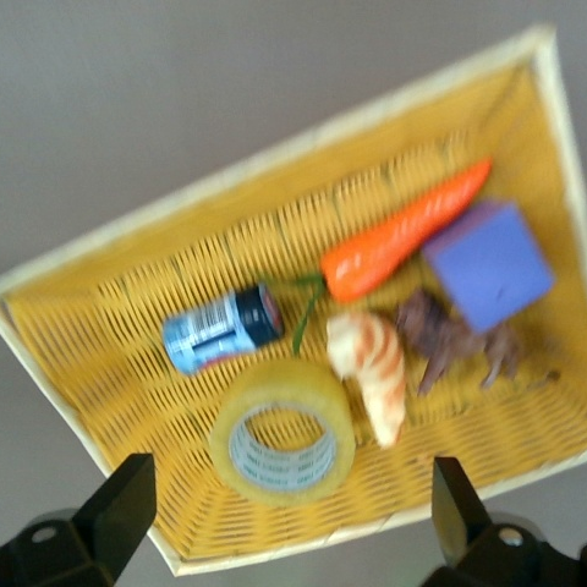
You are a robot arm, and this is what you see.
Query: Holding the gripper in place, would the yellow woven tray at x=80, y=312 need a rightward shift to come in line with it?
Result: yes
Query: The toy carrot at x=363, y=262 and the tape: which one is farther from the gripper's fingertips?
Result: the tape
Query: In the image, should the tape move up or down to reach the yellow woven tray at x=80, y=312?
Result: up
